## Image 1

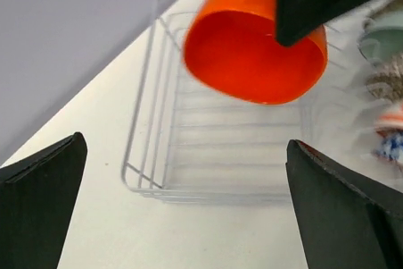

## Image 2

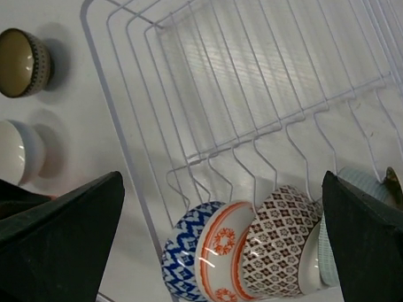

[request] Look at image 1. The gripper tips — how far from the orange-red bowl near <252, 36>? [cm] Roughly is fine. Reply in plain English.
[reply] Distance from the fingertips to the orange-red bowl near <252, 36>: 19 cm.
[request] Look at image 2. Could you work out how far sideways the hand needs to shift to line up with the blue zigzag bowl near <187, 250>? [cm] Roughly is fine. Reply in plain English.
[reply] With respect to the gripper tips, the lateral displacement of the blue zigzag bowl near <187, 250> is 4 cm to the left.
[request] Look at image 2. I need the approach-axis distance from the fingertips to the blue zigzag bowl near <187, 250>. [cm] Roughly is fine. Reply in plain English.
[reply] Ignoring sideways offset, the blue zigzag bowl near <187, 250> is ahead of the fingertips along the tool axis by 6 cm.
